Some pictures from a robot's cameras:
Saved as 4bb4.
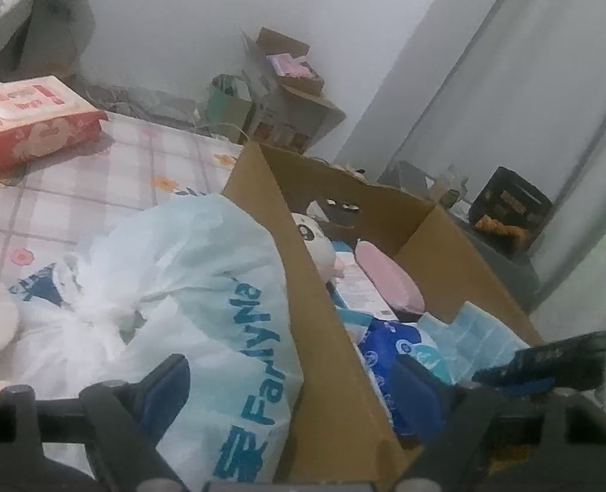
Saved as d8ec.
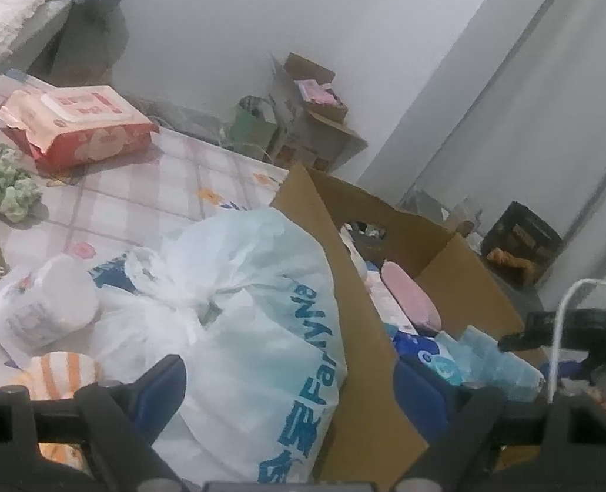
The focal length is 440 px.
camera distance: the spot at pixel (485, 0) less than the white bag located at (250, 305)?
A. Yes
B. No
B
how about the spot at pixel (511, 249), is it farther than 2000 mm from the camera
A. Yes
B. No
B
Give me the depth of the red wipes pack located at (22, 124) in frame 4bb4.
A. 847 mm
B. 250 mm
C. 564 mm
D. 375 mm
D
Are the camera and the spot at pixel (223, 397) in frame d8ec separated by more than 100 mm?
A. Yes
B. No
A
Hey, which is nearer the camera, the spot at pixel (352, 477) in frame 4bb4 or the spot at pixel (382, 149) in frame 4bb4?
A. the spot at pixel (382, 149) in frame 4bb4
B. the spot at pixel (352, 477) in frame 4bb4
B
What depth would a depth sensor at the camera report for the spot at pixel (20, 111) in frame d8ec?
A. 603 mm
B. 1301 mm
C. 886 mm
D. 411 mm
D
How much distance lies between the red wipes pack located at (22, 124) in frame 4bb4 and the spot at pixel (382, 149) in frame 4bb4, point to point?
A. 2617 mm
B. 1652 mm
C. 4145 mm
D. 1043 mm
B
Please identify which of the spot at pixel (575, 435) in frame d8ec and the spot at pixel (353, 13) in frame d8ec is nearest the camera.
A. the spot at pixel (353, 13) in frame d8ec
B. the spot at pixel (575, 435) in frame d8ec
B
